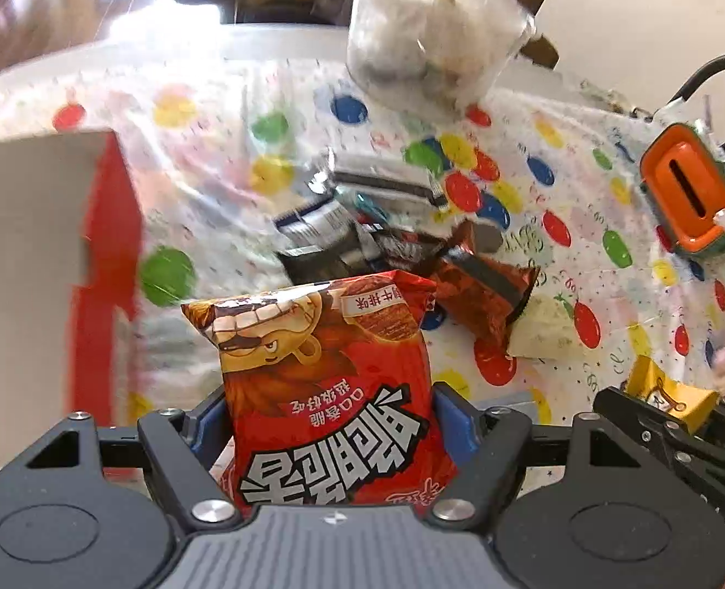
red snack bag position in the image: column 323, row 382
pale packet position in the image: column 542, row 327
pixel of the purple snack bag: purple snack bag not visible
polka-dot cloth pixel: column 241, row 108
pixel column 98, row 49 z distance from camera (centimeters): 38.9
range to the open red-and-white box (centimeters): 24.6
